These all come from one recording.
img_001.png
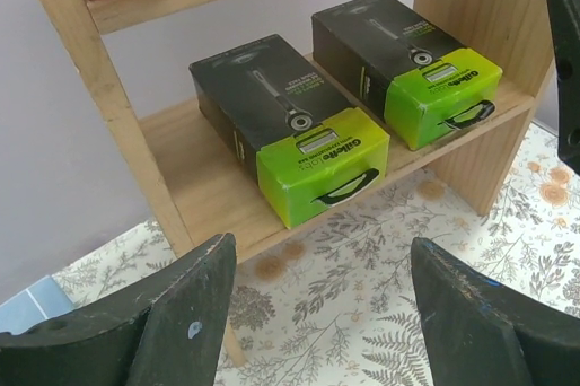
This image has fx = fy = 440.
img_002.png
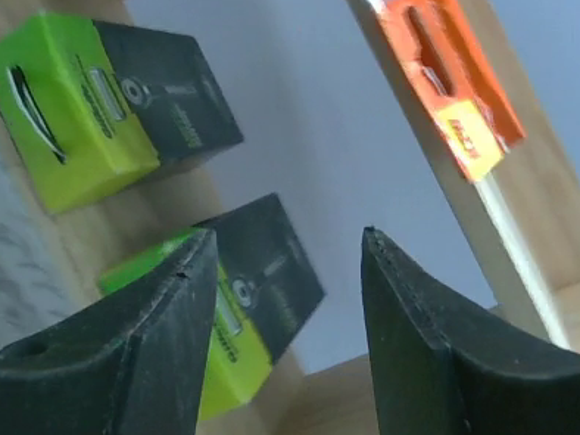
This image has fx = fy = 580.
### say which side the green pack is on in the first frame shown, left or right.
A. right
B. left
A. right

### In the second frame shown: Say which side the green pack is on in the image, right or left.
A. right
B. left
B. left

